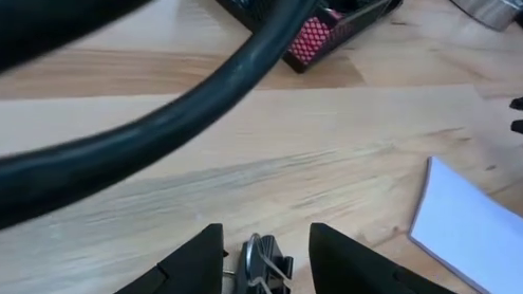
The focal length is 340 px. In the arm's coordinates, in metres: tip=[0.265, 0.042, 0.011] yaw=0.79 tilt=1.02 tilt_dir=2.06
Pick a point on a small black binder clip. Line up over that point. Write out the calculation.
Small black binder clip: pixel (257, 289)
Spot straight below the gripper: (254, 252)
Error right in the picture ≈ 0.000 m
Error up in the picture ≈ -0.013 m
Picture right, in the arm's axes = (cos(yaw), sin(yaw)) = (cos(0.79), sin(0.79)) = (0.704, 0.710)
Picture up, in the arm's axes = (-sin(yaw), cos(yaw)) = (-0.710, 0.704)
Move = error right * picture right + error up * picture up = 0.000 * (0.704, 0.710) + (-0.013) * (-0.710, 0.704) = (0.009, -0.009) m
Target = tip + move = (0.265, 0.042) + (0.009, -0.009) = (0.274, 0.033) m
Distance to move = sqrt(0.009^2 + (-0.009)^2) = 0.013 m
Lined up to begin with (within 0.02 m)? 0.013 < 0.02, so yes
